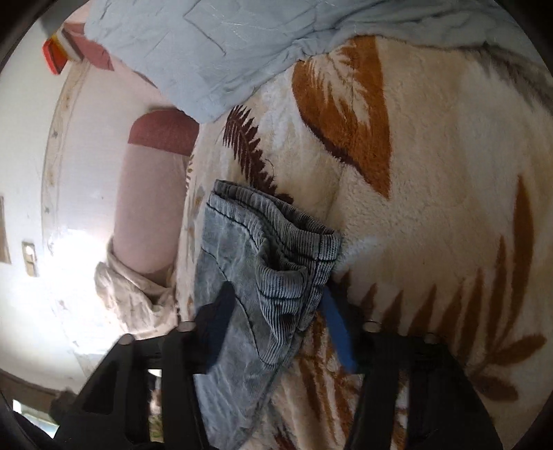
- Between point (375, 152) and point (165, 71), which is nearer the lens?
- Point (375, 152)
- Between point (273, 313) and point (102, 312), which is nearer the lens?
- Point (273, 313)
- Between point (174, 112) and point (372, 175), which is nearer the lens?
- Point (372, 175)
- What's the straight distance from point (165, 71) over to point (372, 175)? No need to be exact.
- 34 cm
- Please compute the straight-line distance between point (177, 162) and point (273, 313). No need to be exact.
- 47 cm
- Point (177, 162) is less than 94 cm from camera, true? Answer yes or no.
- Yes
